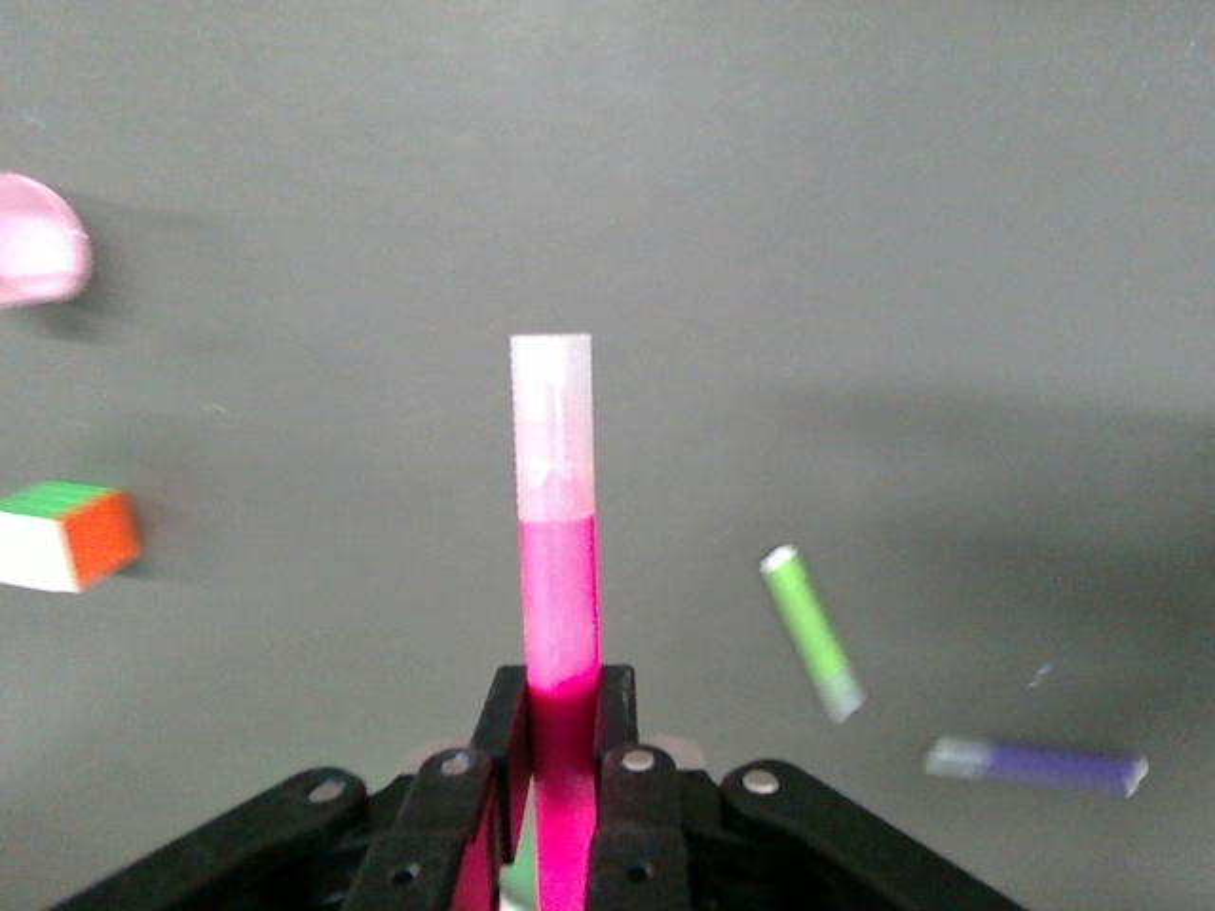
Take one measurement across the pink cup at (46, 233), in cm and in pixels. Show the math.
Physical span ≈ 7.6 cm
Edge pixels: (46, 186), (46, 302)
Apparent span = 302 - 186 = 116 px
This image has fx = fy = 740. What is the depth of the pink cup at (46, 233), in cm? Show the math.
Distance = focal length * physical span / apparent span = 740 * 7.6 / 116 = 48.5 cm
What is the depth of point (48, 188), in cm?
48.9
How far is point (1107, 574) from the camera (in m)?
0.452
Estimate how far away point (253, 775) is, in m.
0.658
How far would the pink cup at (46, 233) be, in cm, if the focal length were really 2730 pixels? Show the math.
Distance = focal length * physical span / apparent span = 2730 * 7.6 / 116 = 178.9 cm
